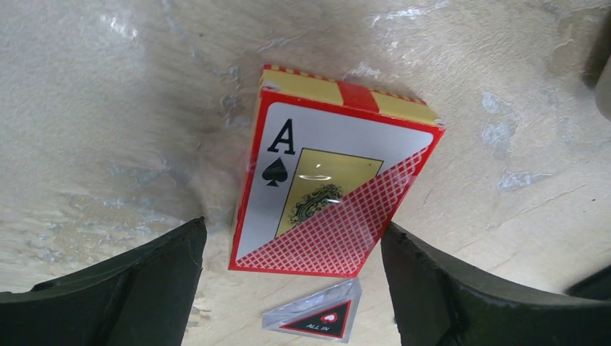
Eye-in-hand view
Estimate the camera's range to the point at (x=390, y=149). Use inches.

4.3 inches

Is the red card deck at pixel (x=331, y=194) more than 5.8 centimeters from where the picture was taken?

Yes

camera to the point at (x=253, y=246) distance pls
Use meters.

0.133 meters

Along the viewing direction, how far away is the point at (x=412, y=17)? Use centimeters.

10.4 centimeters

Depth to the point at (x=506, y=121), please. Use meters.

0.135 meters

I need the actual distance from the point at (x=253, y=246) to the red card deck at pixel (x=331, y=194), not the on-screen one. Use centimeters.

4.2 centimeters

